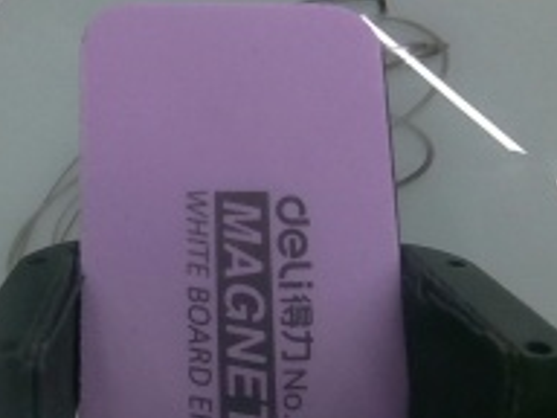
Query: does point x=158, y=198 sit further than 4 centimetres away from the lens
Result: yes
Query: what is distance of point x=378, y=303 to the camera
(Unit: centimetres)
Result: approximately 8.5 centimetres
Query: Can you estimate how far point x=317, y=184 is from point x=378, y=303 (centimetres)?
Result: approximately 1.8 centimetres
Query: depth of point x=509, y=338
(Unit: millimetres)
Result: approximately 72 millimetres
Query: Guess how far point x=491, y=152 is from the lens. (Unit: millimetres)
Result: approximately 156 millimetres
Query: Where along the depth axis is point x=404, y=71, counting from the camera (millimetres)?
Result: approximately 166 millimetres
